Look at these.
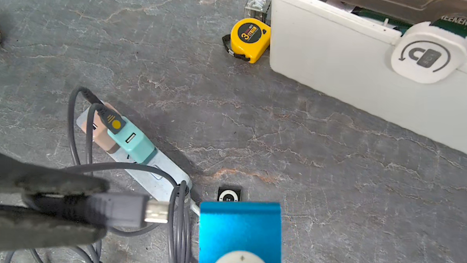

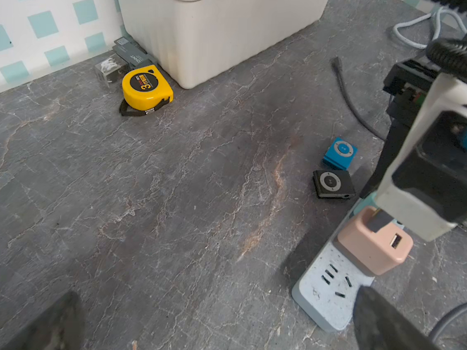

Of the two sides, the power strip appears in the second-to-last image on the left.
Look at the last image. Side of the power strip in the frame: right.
